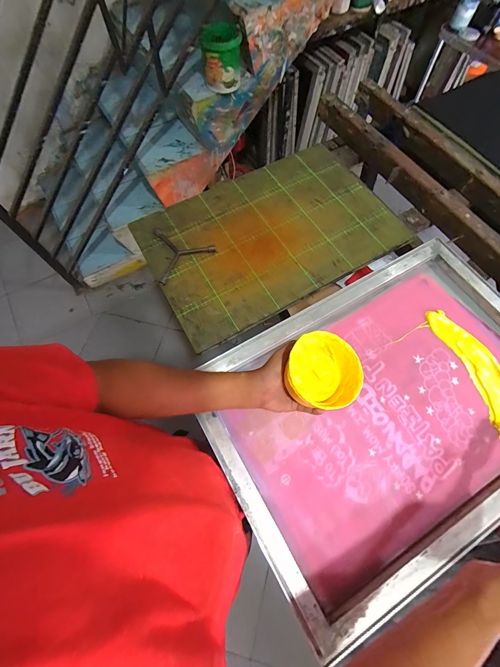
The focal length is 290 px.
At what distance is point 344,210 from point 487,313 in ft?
1.31

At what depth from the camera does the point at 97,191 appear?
1545mm

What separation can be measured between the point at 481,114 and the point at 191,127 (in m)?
1.53

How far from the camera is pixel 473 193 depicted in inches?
29.38

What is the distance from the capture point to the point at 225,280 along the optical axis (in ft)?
2.18

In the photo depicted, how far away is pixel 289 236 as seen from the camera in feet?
2.35

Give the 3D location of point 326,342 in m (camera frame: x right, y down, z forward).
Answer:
(0.119, 0.014, 0.452)

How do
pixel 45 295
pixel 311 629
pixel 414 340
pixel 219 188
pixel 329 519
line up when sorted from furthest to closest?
1. pixel 45 295
2. pixel 219 188
3. pixel 414 340
4. pixel 329 519
5. pixel 311 629

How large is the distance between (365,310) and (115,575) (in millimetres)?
590

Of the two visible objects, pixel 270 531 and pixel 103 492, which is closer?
pixel 103 492

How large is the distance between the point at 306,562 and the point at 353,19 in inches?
83.96

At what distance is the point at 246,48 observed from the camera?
1.11m

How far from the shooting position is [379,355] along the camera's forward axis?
0.59 m

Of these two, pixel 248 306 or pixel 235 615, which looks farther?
pixel 235 615

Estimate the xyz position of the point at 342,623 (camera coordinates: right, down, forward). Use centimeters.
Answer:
(13.0, 40.8, 40.9)

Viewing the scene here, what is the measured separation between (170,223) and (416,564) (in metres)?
0.82

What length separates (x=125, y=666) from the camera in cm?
18.4

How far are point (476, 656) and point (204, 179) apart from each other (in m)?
1.69

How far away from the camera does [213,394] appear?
0.43 meters

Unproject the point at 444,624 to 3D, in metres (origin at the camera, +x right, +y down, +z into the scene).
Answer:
(0.194, 0.291, 0.290)

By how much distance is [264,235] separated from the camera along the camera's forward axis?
2.348 feet

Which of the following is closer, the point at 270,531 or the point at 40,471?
the point at 40,471

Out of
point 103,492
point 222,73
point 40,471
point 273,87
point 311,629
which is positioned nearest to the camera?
point 40,471
